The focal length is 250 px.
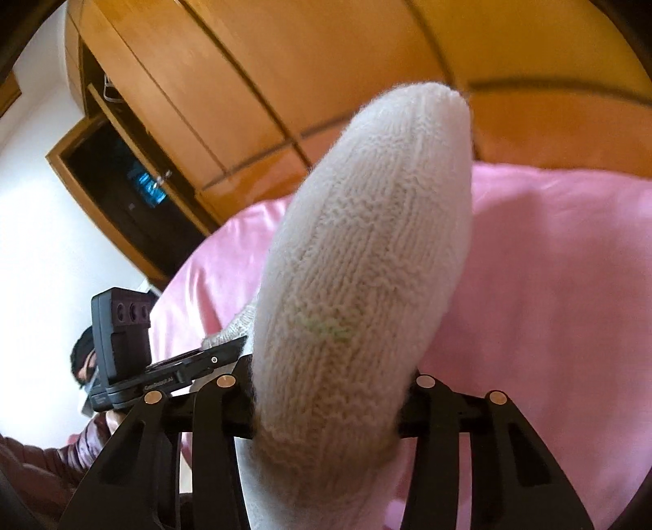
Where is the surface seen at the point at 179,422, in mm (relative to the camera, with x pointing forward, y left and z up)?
(63, 50, -52)

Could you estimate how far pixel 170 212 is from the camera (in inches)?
95.06

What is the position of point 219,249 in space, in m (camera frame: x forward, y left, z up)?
(0.677, 0.307, 0.060)

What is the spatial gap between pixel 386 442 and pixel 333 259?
2.72 inches

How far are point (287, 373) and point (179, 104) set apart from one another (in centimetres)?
93.4

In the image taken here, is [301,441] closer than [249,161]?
Yes

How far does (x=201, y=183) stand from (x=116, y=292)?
3.267 feet

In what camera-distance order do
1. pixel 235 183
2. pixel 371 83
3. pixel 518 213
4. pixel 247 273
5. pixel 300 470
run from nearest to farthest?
pixel 300 470 < pixel 518 213 < pixel 371 83 < pixel 247 273 < pixel 235 183

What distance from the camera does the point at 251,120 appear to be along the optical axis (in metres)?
0.55

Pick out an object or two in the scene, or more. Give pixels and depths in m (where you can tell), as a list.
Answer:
- garment [367, 253]: 0.081 m
- pink sheet [550, 285]

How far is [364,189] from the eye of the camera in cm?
8.8

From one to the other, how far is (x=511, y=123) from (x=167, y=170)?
72.85 inches

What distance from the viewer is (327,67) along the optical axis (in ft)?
1.14

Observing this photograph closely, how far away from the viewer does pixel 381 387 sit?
74 millimetres

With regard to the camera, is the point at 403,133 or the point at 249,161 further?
the point at 249,161

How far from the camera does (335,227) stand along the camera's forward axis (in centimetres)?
8.6

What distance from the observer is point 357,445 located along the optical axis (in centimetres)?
7.1

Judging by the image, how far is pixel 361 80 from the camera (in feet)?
1.13
